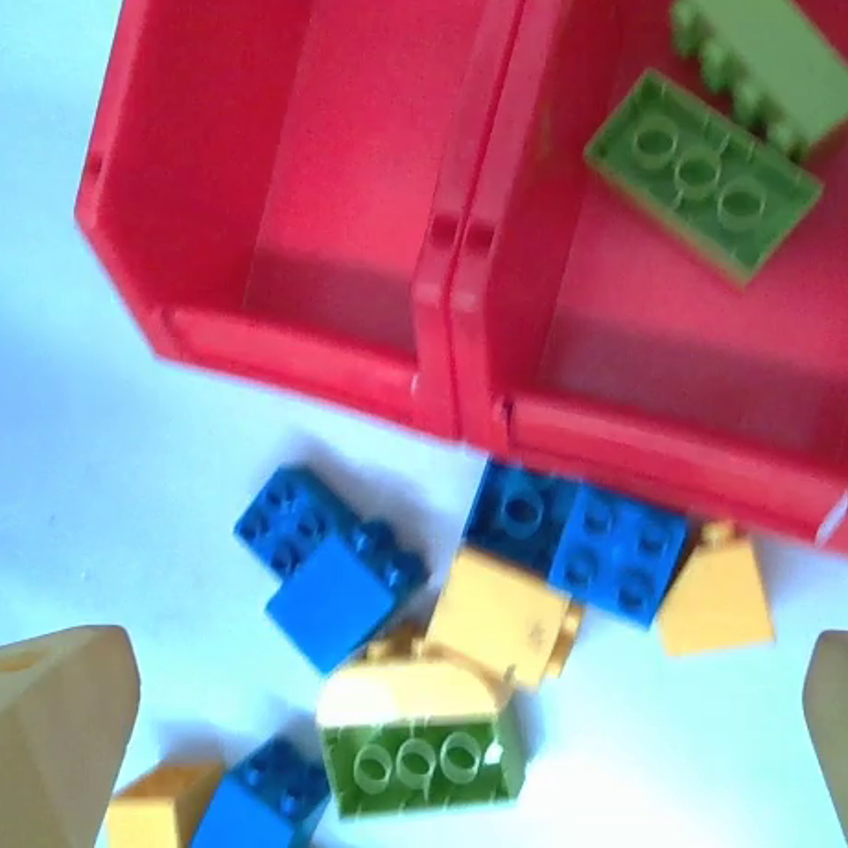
Teleop here, how wide is the blue brick located at x=622, y=544 so I can set the jaws? Reply in plain English.
Answer:
The true width of the blue brick located at x=622, y=544 is 3.2cm.
Measure the width of the lime green lego located at x=695, y=170 from the image. Reply in plain English.
Answer:
A grasp on the lime green lego located at x=695, y=170 requires a jaw opening of about 3.4cm.
Width of the lime green studded brick located at x=404, y=765 please. Reply in plain English.
Answer:
The physical width of the lime green studded brick located at x=404, y=765 comes out to 2.8cm.
Give an estimate of the overall length of the lime green lego located at x=695, y=170. Reply in plain English.
Answer:
The overall length of the lime green lego located at x=695, y=170 works out to 6.3cm.
Let me know the length of the lime green studded brick located at x=404, y=765. Reply in plain English.
Answer:
Measured end to end, the lime green studded brick located at x=404, y=765 is approximately 6.7cm.
